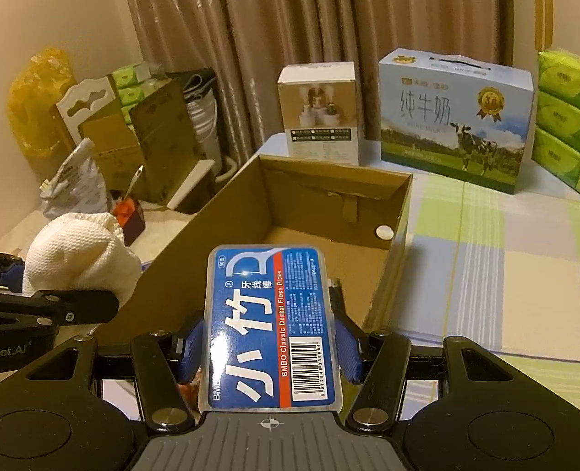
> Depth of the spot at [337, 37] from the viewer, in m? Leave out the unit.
1.267
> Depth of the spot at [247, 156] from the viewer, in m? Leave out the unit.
1.769
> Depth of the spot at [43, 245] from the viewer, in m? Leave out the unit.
0.141
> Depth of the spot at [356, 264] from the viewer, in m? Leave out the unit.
0.464
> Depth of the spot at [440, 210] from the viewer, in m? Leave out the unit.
0.526
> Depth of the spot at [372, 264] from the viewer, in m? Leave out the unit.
0.460
